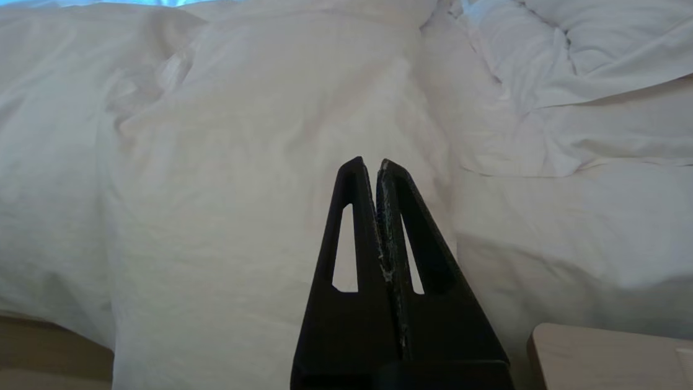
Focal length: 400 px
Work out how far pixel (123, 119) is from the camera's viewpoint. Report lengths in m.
About 0.360 metres from the camera.

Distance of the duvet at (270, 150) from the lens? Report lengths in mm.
The camera is 349 millimetres from the duvet at (270, 150).

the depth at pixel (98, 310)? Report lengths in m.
Depth: 0.390 metres.

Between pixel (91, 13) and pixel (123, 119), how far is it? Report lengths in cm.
Roughly 28.1 centimetres in a straight line.

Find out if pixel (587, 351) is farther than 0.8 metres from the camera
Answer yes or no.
no

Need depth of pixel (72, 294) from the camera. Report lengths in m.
0.392 metres.

